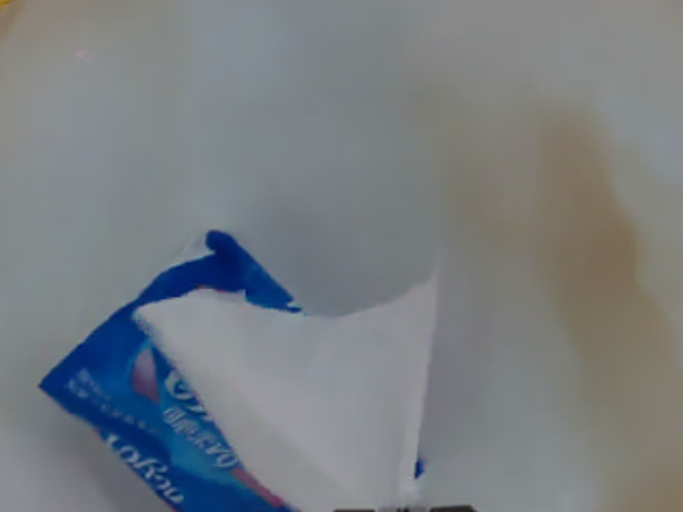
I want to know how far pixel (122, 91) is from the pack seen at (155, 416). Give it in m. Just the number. 0.149
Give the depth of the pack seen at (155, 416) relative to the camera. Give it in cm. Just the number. 37.1
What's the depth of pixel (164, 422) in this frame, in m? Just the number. 0.371
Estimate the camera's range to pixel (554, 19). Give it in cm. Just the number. 41.1
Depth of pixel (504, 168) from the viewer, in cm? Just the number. 41.3
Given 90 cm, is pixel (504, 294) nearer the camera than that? yes
